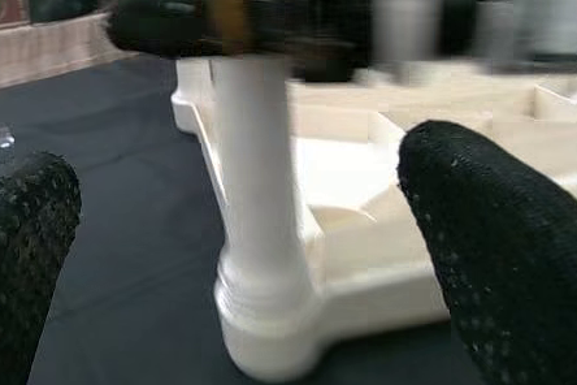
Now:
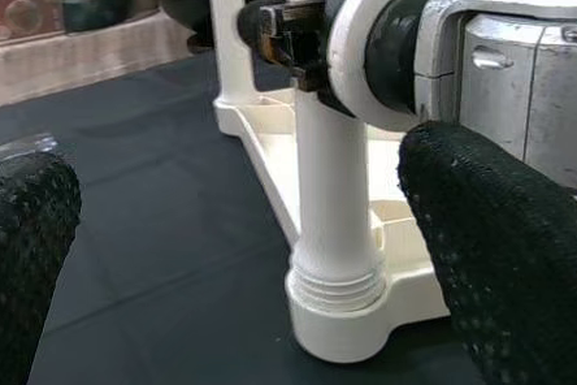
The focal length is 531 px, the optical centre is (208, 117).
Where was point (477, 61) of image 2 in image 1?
moved
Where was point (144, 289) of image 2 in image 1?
[98, 296]
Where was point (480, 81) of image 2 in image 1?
moved
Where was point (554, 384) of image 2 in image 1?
on the gripper
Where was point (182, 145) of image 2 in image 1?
[145, 142]
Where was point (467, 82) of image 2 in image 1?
moved
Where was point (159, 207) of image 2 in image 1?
[118, 208]
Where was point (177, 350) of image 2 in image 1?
[130, 363]
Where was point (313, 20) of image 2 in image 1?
moved
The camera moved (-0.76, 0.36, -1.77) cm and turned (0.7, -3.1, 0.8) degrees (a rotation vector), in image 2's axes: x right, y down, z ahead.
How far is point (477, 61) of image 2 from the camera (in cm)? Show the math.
Same point in image 1: it moved, so can't triangulate
Depth ≈ 14.5 cm
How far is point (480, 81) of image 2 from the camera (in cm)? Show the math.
Same point in image 1: it moved, so can't triangulate
Depth ≈ 14.6 cm
